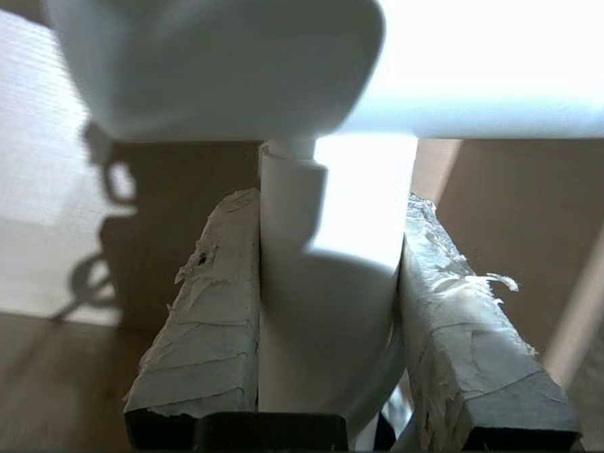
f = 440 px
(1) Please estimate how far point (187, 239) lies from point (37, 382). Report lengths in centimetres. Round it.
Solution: 11 cm.
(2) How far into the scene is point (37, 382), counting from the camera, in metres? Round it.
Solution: 0.18 m.
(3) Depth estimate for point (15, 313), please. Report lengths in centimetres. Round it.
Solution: 23 cm.
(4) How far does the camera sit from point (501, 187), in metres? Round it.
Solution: 0.26 m.
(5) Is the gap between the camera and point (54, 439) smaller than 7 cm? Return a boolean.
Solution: False
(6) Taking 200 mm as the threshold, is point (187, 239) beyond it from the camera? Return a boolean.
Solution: True
